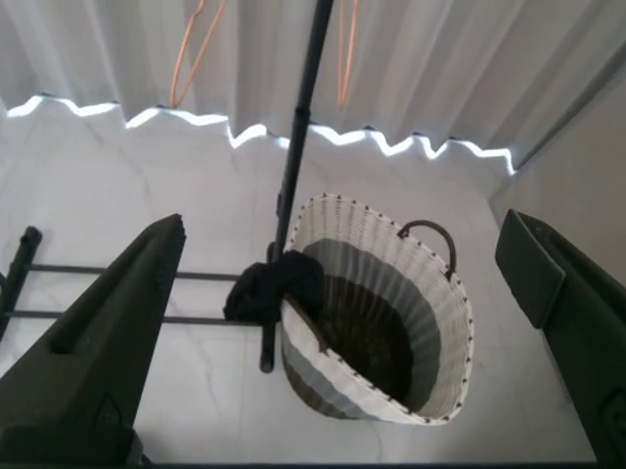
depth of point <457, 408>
About 0.758 metres.
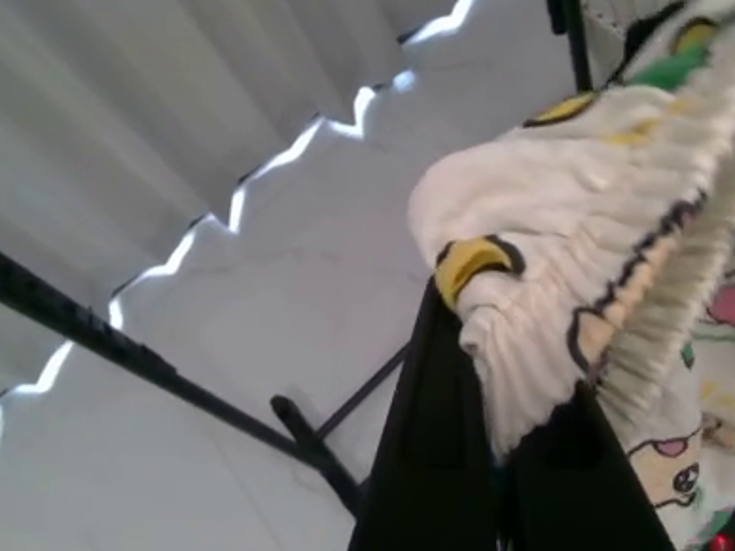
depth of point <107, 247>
About 1.498 metres.
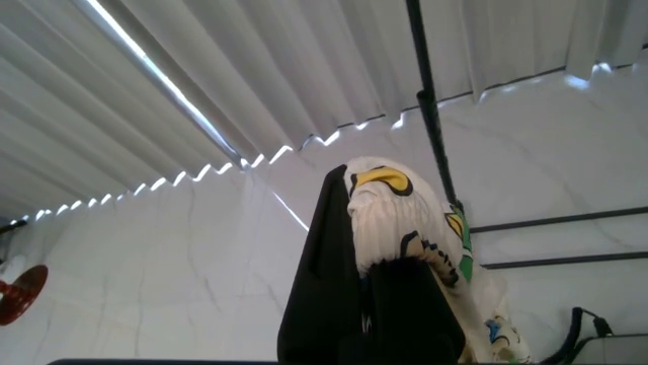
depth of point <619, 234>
About 1.014 metres.
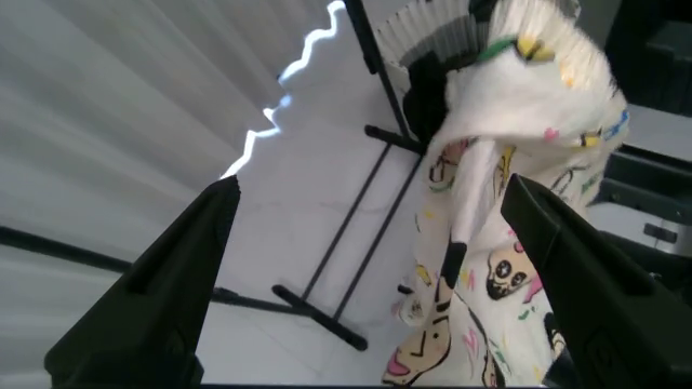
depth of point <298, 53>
About 1.751 metres.
